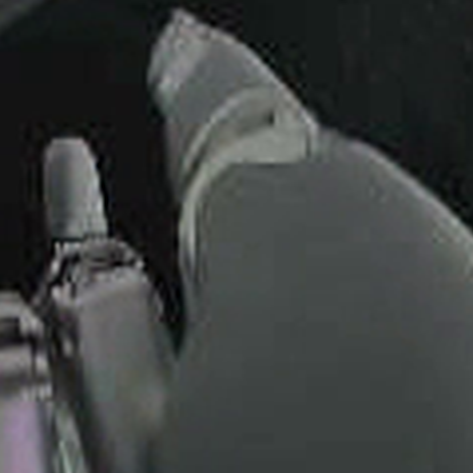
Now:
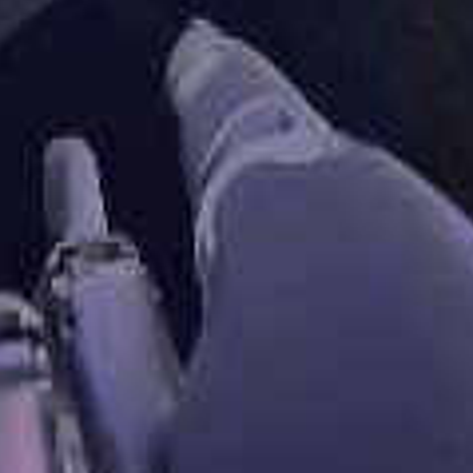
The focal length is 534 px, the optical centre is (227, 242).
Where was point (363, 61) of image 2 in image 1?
[345, 69]
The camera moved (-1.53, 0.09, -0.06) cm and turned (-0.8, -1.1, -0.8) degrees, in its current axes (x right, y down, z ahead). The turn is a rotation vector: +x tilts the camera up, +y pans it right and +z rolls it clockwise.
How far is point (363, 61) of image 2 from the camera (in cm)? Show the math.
In image 1: (345, 69)
Lens distortion: too large to triangulate
Estimated depth ≈ 129.2 cm
